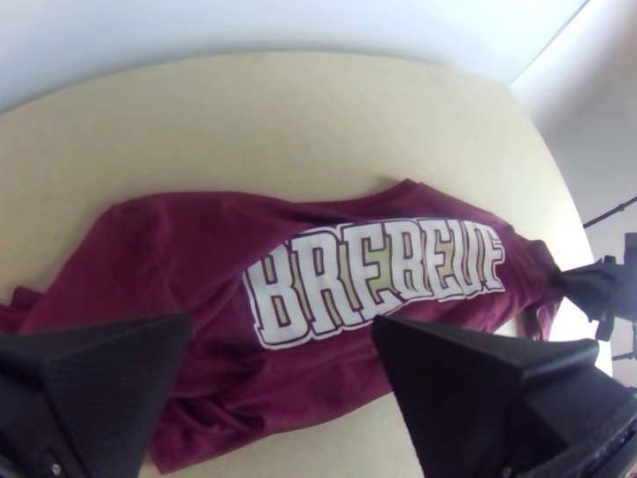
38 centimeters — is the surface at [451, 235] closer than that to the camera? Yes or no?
yes

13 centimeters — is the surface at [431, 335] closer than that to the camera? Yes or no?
yes

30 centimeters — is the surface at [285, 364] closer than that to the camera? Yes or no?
yes

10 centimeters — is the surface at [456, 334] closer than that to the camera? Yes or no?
yes

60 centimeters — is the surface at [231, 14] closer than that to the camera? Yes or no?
yes

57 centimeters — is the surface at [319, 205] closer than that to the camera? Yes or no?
yes

